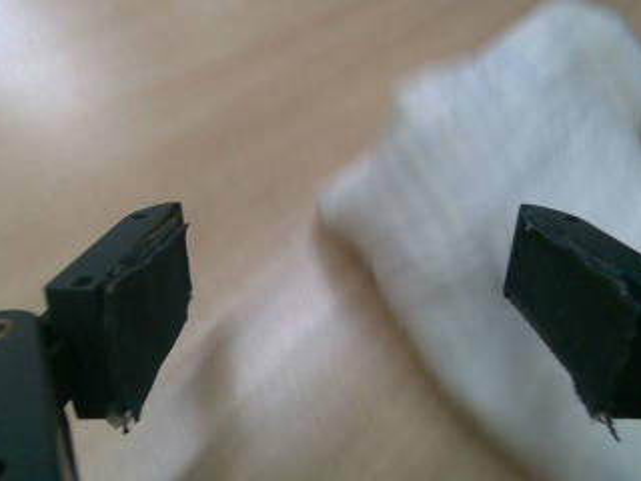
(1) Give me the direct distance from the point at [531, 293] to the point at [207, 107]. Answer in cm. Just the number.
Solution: 13.6
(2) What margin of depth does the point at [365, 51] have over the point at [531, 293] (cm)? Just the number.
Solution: 10.0
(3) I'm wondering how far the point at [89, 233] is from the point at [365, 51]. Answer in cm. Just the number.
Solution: 13.6
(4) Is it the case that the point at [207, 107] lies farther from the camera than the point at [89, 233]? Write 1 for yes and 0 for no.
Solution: 1
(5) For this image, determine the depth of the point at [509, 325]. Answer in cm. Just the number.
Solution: 11.3
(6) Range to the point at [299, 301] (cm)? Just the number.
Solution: 13.4
